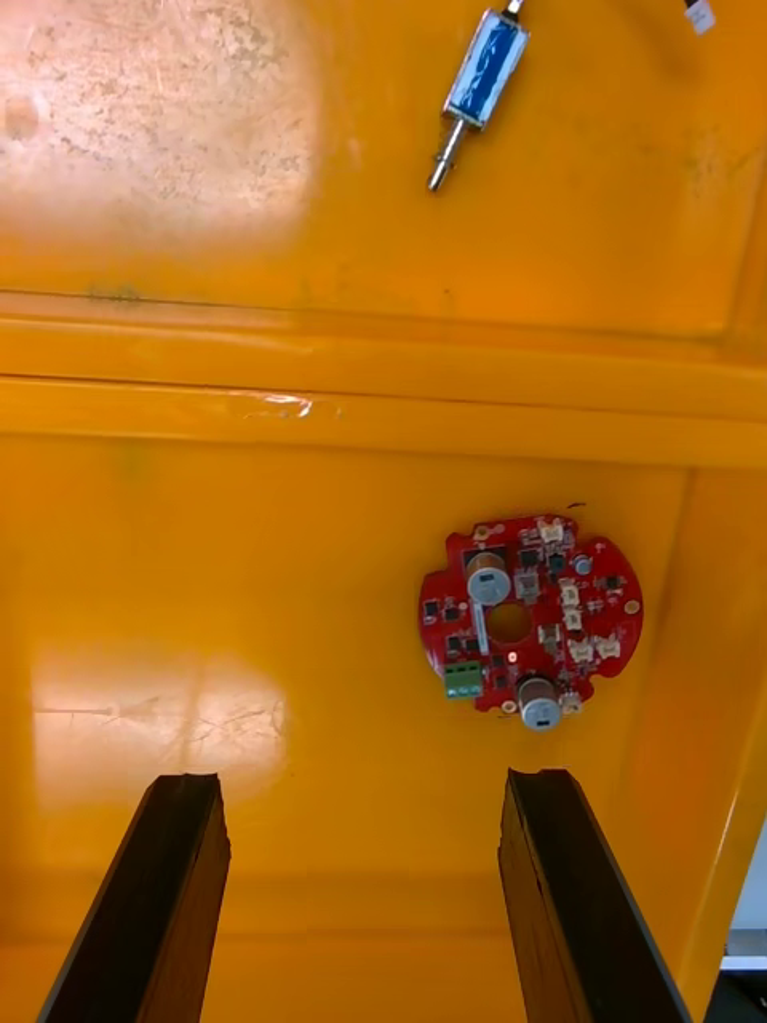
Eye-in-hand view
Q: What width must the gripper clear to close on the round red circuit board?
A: 9 centimetres
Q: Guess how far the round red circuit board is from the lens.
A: 26 centimetres
